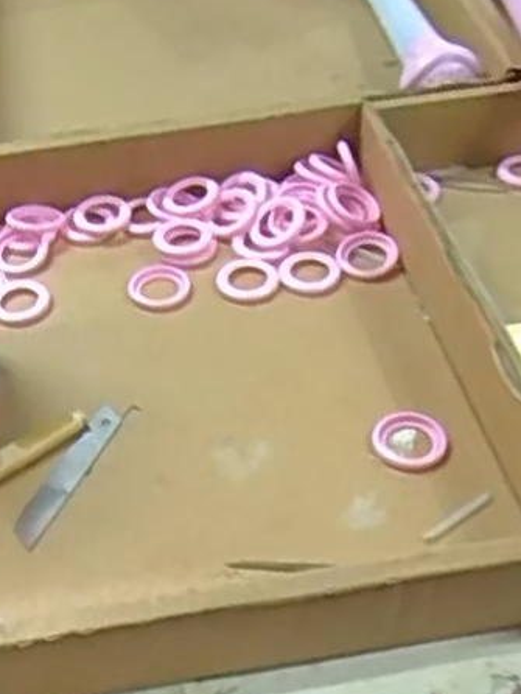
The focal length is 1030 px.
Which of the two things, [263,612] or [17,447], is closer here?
[263,612]

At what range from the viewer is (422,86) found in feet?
2.442

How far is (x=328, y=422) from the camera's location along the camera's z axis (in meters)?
0.561

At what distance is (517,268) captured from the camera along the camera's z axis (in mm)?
649

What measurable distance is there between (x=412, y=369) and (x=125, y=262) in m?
0.193

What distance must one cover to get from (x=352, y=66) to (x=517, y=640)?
0.519 metres

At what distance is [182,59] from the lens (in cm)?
87.3

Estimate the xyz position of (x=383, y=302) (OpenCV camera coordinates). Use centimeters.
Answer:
(7.3, -2.6, 64.1)

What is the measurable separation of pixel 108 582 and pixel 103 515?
1.65 inches

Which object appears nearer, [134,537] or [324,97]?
[134,537]

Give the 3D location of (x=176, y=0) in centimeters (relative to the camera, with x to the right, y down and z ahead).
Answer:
(-7.1, -28.1, 87.9)

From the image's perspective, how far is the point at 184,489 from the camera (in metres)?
0.523

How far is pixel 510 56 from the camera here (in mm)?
730

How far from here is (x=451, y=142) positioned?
0.751 m

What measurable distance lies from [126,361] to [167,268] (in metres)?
0.081

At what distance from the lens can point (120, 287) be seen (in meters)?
0.639

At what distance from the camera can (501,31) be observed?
749mm

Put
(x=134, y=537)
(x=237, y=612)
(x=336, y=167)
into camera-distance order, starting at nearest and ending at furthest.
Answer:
(x=237, y=612) < (x=134, y=537) < (x=336, y=167)

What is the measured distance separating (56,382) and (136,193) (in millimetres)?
169

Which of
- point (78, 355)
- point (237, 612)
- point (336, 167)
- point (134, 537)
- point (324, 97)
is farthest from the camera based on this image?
point (324, 97)

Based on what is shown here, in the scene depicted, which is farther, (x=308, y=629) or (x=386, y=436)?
(x=386, y=436)

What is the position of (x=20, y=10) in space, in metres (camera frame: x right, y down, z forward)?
(-0.203, -0.282, 0.892)

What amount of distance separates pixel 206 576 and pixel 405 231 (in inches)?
10.43
